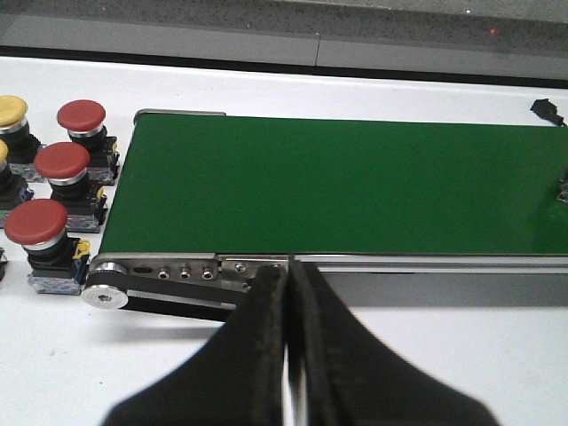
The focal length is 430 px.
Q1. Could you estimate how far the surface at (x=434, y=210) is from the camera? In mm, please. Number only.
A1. 331

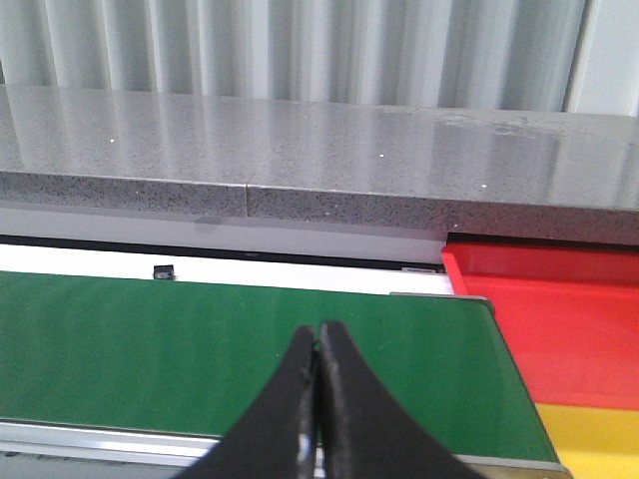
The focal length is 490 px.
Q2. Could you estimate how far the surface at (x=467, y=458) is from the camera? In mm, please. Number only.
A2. 243

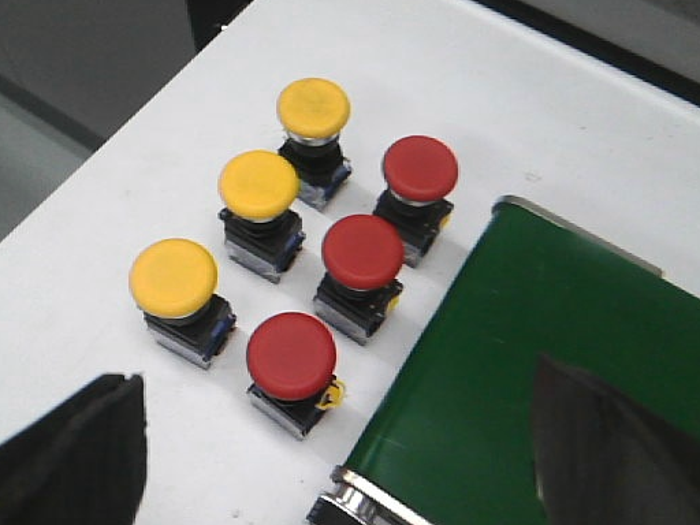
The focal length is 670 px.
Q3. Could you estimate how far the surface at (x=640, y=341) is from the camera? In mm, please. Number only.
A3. 297

